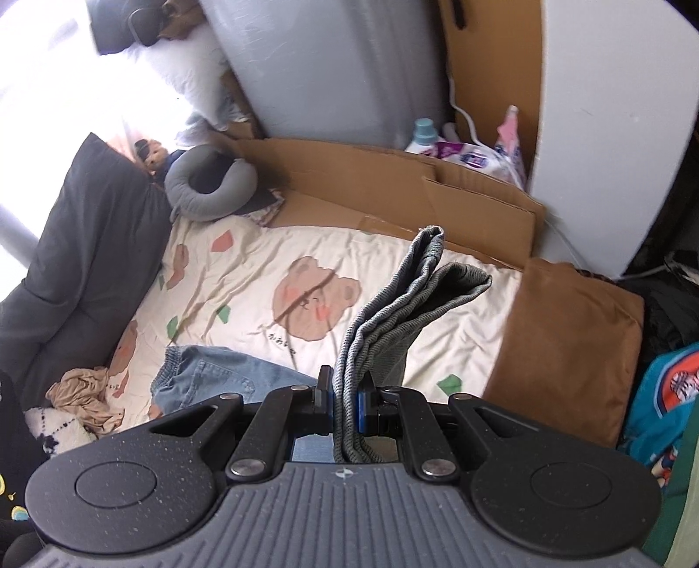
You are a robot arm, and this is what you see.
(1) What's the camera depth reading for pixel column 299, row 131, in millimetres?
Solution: 818
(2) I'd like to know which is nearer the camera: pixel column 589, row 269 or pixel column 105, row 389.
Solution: pixel column 589, row 269
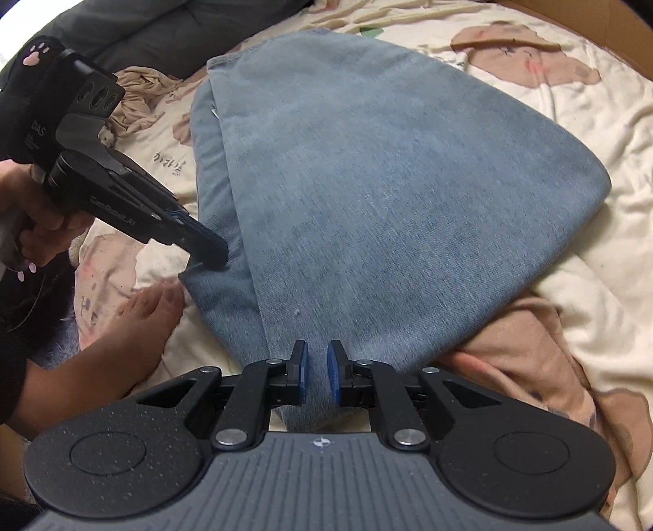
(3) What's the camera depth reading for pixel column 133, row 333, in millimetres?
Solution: 232
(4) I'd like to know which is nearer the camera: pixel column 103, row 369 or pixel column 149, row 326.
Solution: pixel column 103, row 369
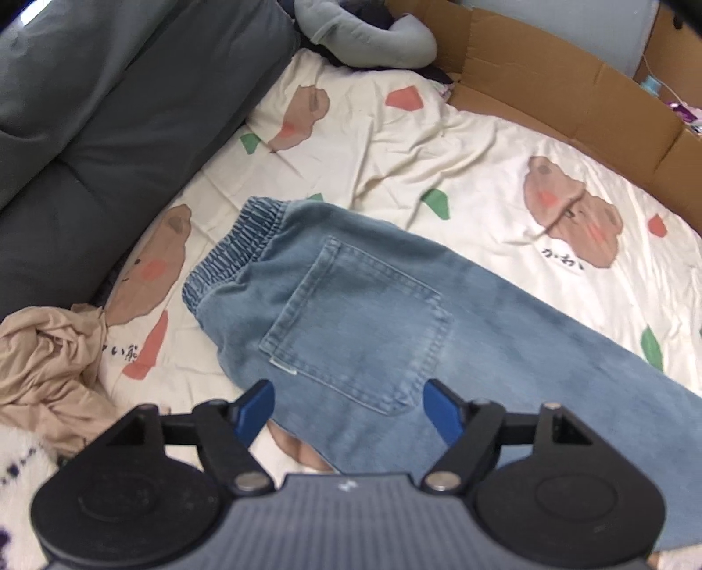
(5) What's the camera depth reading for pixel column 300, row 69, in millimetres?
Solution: 474
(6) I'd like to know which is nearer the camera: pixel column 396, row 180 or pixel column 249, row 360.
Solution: pixel column 249, row 360
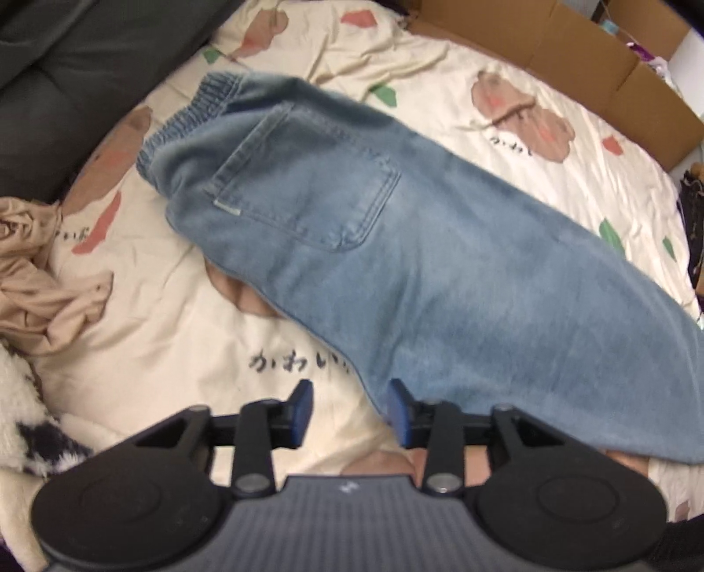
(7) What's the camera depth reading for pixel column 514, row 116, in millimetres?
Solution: 421
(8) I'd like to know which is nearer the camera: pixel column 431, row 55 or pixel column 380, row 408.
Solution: pixel column 380, row 408
